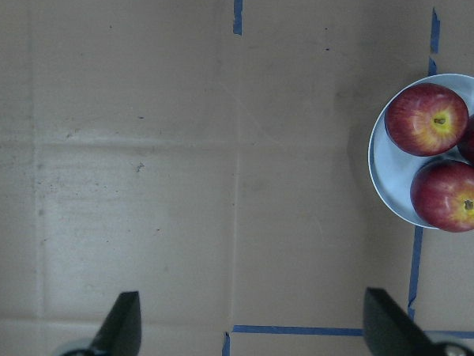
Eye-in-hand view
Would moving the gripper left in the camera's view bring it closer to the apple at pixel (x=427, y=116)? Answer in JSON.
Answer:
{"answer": "no"}
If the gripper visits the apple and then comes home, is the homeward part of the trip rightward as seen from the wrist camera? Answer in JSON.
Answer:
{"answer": "no"}
